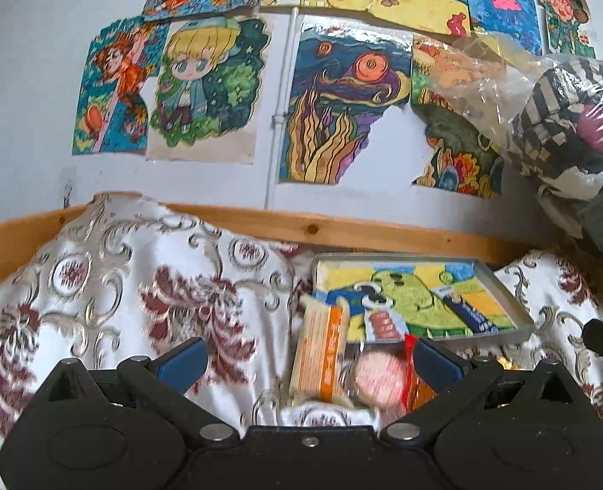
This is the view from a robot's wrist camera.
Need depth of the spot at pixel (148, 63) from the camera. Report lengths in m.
Looks like 0.617 m.

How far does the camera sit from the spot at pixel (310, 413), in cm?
About 32.6 cm from the camera.

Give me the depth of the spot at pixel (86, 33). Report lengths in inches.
Roughly 23.4 in from the viewpoint.

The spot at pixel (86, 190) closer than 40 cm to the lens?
No

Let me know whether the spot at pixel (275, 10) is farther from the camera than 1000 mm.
No

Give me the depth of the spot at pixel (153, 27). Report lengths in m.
Roughly 0.598 m.

